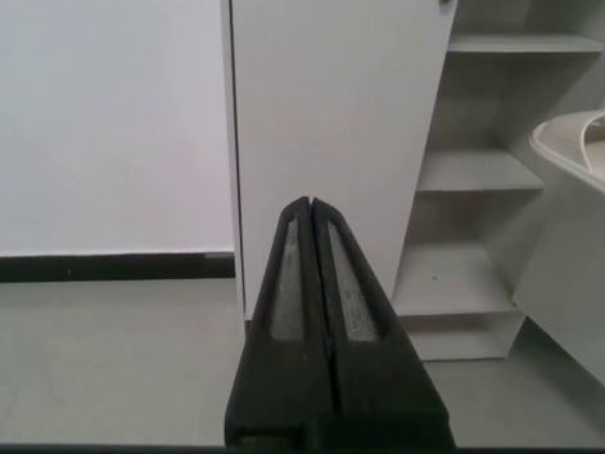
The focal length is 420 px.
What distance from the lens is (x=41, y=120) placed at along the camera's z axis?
68.9 cm

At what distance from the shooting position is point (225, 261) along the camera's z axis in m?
0.880

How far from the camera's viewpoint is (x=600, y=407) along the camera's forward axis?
753 mm

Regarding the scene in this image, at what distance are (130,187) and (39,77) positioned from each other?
23.0 centimetres

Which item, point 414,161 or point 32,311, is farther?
point 32,311

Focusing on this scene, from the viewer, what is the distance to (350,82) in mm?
467

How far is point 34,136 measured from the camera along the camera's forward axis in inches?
27.62

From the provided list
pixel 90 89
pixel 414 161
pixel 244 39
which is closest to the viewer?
pixel 244 39

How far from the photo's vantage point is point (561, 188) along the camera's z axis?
1.964ft

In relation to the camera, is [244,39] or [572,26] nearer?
[244,39]

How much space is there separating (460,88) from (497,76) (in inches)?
2.42

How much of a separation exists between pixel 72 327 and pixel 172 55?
53.6cm

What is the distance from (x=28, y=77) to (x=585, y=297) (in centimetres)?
89.6

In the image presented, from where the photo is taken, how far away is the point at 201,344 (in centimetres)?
77.2

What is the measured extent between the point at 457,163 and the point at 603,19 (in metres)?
0.249

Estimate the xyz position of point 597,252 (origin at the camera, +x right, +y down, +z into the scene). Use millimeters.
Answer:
(378, 33, 559)

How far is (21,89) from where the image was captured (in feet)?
2.164

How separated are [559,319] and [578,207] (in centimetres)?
17.2

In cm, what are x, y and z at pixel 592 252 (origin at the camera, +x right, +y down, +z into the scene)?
(37.5, 3.3, 56.4)

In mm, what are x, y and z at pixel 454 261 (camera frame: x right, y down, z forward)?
(276, 64, 789)

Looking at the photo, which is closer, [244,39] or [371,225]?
[244,39]

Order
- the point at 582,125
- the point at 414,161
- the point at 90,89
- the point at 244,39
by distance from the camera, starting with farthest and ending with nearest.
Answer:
the point at 90,89, the point at 414,161, the point at 244,39, the point at 582,125

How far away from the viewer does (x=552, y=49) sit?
53.1 centimetres
